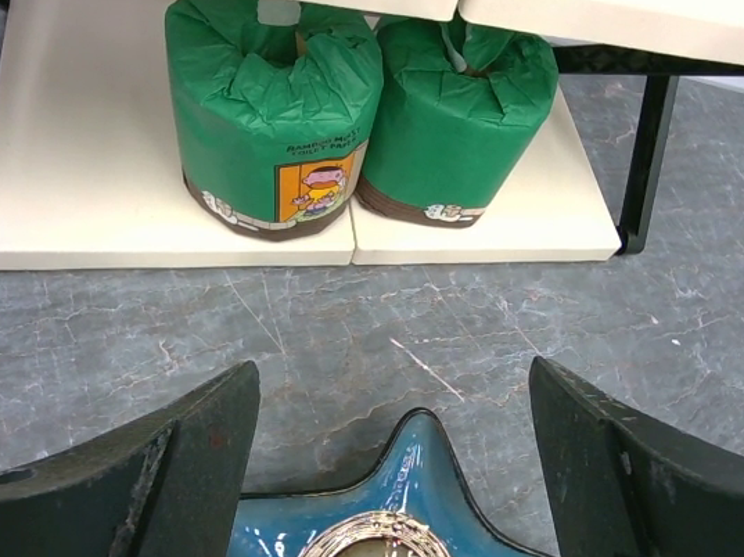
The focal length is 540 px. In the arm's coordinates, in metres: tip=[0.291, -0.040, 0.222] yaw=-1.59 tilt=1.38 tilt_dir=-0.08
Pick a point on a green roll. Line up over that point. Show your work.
Green roll: pixel (276, 99)
Going straight down, the gripper lands at: (313, 484)
Error right in the picture ≈ -0.043 m
Error up in the picture ≈ 0.162 m
Picture right, in the arm's axes = (cos(yaw), sin(yaw)) = (cos(-1.59), sin(-1.59)) = (-0.019, -1.000)
Picture up, in the arm's axes = (-sin(yaw), cos(yaw)) = (1.000, -0.019)
Move = error right × picture right + error up × picture up = -0.043 × (-0.019, -1.000) + 0.162 × (1.000, -0.019) = (0.163, 0.040) m
Target = tip + move = (0.291, -0.040) + (0.163, 0.040) = (0.454, 0.000) m
Length of the move = √(0.163² + 0.040²) = 0.168 m
Lined up already (within 0.02 m)? 0.168 ≥ 0.02, so no
